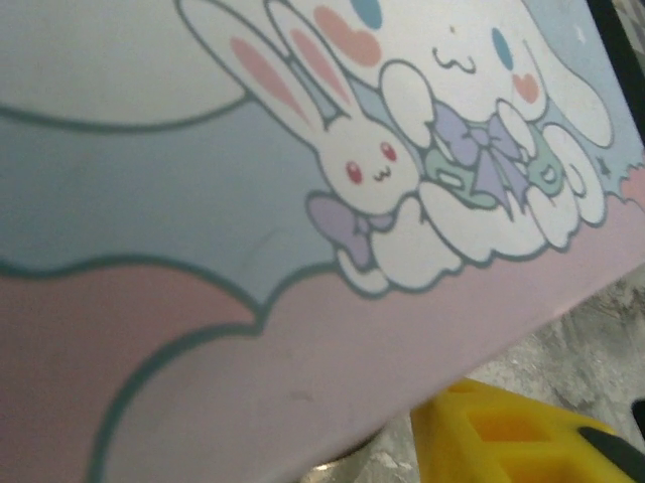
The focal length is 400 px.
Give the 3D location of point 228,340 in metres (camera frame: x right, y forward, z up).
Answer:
(-0.010, 0.042, -0.010)

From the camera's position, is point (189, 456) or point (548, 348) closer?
point (189, 456)

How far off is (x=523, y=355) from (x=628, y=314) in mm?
143

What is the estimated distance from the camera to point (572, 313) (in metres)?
0.22

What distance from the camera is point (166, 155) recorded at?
40mm

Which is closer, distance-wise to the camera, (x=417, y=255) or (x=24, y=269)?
(x=24, y=269)

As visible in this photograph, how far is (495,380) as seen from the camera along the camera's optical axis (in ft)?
0.53

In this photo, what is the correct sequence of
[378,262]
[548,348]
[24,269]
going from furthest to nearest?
[548,348] > [378,262] > [24,269]

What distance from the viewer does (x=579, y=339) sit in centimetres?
21.6

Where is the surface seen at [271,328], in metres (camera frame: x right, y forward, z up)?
(-0.006, 0.044, -0.010)

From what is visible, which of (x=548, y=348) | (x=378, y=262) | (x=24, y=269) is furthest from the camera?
(x=548, y=348)

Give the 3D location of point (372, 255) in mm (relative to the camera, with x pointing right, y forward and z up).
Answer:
(6, 53, -2)

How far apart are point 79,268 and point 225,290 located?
0.045ft

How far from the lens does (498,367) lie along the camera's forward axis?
0.544 ft

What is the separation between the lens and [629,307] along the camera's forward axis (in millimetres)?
269

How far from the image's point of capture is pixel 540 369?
185 millimetres

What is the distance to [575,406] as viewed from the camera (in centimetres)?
19.3

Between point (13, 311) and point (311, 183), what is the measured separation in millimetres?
32

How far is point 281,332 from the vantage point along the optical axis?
0.147ft

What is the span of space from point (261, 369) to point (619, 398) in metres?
0.26

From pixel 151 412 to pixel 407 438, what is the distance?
111 millimetres

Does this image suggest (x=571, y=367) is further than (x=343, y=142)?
Yes
